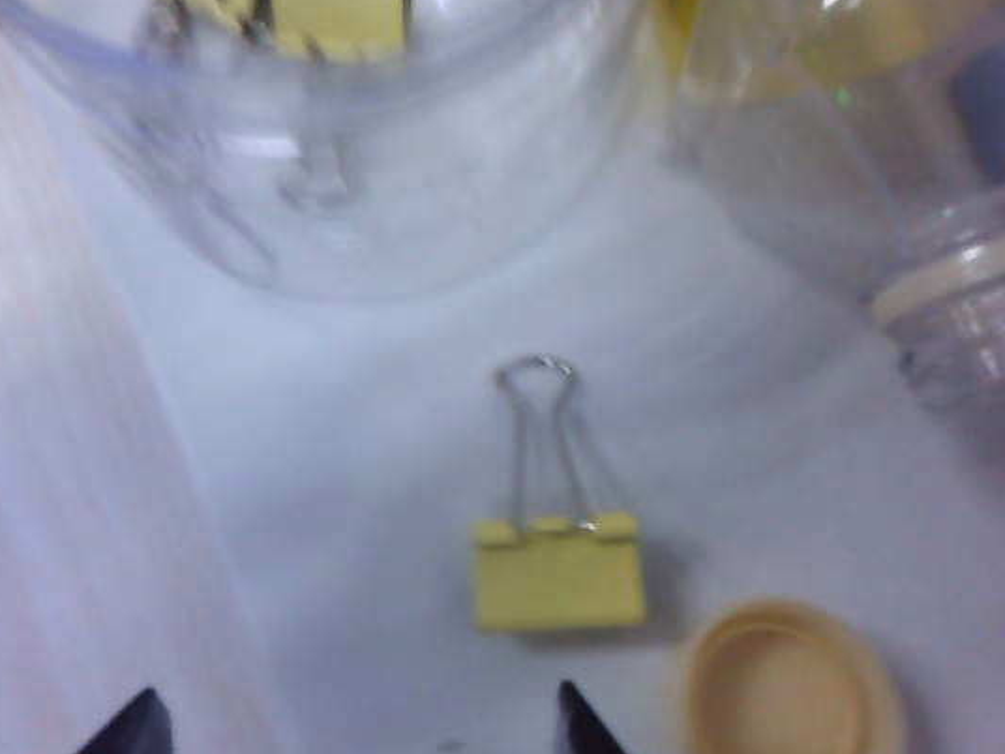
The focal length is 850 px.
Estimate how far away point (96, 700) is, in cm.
19.5
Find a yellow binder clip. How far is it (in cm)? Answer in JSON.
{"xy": [555, 573], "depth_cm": 13.2}
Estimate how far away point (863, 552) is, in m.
0.140
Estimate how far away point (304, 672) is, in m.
0.140
